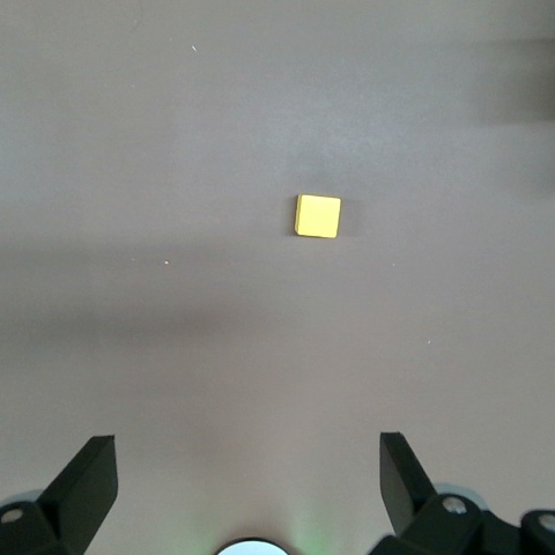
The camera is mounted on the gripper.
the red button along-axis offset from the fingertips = no red button in view
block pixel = (x=317, y=216)
